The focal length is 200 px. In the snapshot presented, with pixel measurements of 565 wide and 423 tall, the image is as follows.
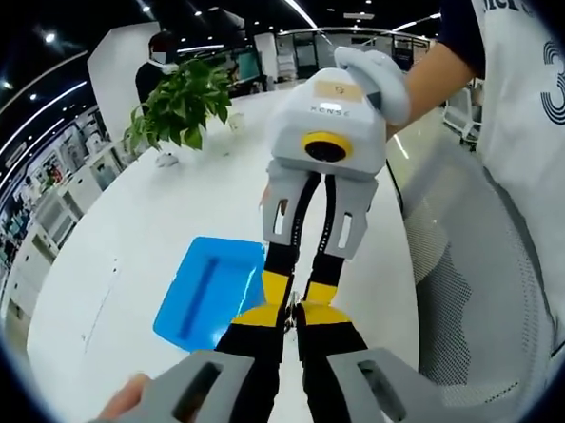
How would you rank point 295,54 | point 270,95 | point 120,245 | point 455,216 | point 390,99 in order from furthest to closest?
point 295,54 > point 270,95 > point 120,245 > point 455,216 > point 390,99

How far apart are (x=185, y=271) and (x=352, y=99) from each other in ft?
0.97

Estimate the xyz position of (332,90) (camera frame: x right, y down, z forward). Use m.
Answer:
(0.025, -0.061, 0.086)

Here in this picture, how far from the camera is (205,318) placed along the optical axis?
24.8 cm

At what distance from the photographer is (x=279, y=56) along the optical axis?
500.8 centimetres

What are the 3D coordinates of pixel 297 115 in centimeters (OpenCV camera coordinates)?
(0.7, -4.6, 8.9)

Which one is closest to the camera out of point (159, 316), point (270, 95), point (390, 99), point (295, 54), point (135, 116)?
point (390, 99)

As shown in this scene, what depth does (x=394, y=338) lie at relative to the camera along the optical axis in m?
0.19

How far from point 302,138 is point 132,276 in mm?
434

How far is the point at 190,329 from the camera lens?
23.6cm

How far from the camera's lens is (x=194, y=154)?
0.71m

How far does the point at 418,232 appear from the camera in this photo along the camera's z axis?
1.037 ft

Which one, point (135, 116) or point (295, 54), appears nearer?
point (135, 116)

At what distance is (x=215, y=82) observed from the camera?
50.7 cm

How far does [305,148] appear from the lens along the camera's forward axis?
103 mm

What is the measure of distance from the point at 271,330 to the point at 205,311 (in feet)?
0.76

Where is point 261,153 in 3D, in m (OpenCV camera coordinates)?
(-0.066, -0.178, 0.598)

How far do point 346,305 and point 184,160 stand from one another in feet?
2.37

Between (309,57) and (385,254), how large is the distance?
6717mm

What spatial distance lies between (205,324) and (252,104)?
52.04 inches

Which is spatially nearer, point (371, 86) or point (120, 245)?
point (371, 86)

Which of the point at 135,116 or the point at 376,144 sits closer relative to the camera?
the point at 376,144

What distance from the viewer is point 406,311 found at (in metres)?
0.21
